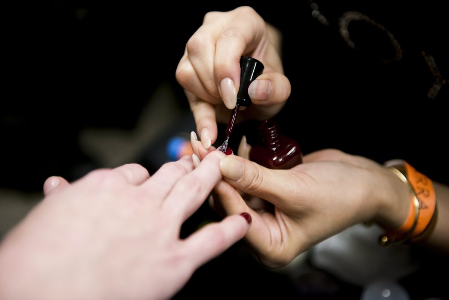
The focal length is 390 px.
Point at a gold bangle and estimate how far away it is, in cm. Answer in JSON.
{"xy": [409, 220], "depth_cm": 32.8}
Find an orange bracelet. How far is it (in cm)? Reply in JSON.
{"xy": [415, 208], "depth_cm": 32.9}
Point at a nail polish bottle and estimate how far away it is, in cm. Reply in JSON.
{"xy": [275, 148], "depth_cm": 30.3}
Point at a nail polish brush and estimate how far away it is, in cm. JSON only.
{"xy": [242, 94], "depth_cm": 29.4}
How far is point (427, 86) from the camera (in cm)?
33.6
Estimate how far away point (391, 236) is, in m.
0.344
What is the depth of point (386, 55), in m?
0.347
